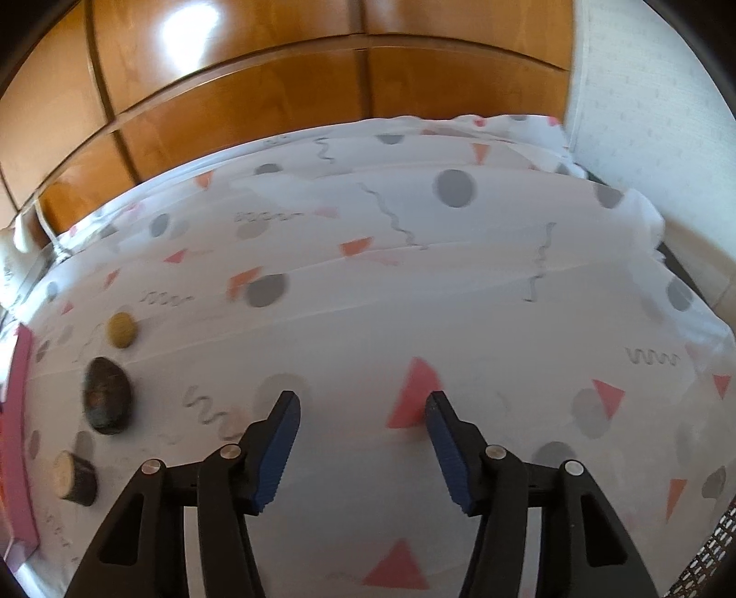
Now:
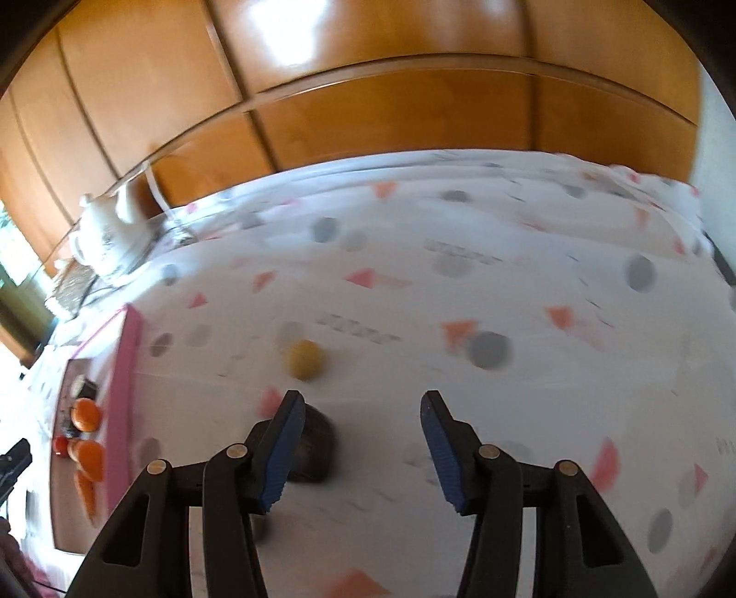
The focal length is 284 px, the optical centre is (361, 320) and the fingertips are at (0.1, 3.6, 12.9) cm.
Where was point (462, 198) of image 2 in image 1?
[273, 170]
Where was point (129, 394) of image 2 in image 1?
[22, 401]
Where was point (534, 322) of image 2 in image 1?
[321, 257]
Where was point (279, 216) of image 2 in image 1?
[128, 221]
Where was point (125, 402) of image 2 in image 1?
[19, 408]
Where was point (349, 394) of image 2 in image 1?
[149, 352]
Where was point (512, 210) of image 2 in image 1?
[320, 169]
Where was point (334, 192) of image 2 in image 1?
[168, 190]
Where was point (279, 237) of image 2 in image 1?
[127, 239]
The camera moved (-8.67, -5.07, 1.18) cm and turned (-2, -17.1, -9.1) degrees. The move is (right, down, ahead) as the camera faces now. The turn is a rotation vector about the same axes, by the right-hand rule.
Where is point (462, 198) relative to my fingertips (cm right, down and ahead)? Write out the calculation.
Match in image 1: (273, 170)
Lens distortion: too large to triangulate
Estimated depth ≈ 24.8 cm
Right of the camera ≈ 9.9 cm
Down from the camera ≈ -12.0 cm
Offset = (right, down, depth) - fingertips = (9.9, -12.0, 24.8) - (0.1, 3.6, 12.9) = (9.8, -15.6, 11.9) cm
Between the fingers? no
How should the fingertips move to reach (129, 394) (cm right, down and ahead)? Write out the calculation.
Match in image 1: (22, 401)
Lens distortion: too large to triangulate
Estimated depth ≈ 20.6 cm
Right of the camera ≈ -23.2 cm
Down from the camera ≈ 7.4 cm
Offset = (right, down, depth) - fingertips = (-23.2, 7.4, 20.6) - (0.1, 3.6, 12.9) = (-23.3, 3.8, 7.7) cm
Between the fingers? no
